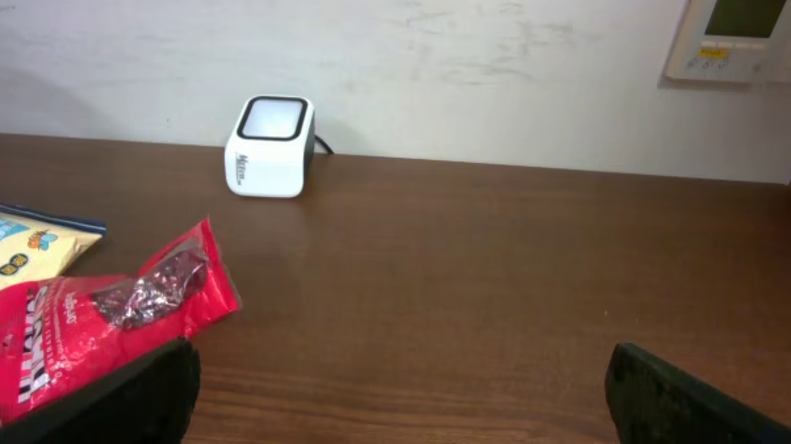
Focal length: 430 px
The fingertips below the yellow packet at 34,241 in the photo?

yes

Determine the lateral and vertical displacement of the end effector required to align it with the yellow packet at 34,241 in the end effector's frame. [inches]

11.6 inches to the left, then 3.7 inches down

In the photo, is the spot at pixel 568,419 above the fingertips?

no

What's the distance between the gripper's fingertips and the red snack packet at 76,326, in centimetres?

around 27.4 centimetres

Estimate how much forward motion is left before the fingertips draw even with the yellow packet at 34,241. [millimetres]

around 221 millimetres

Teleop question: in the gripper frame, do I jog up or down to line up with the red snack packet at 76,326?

down

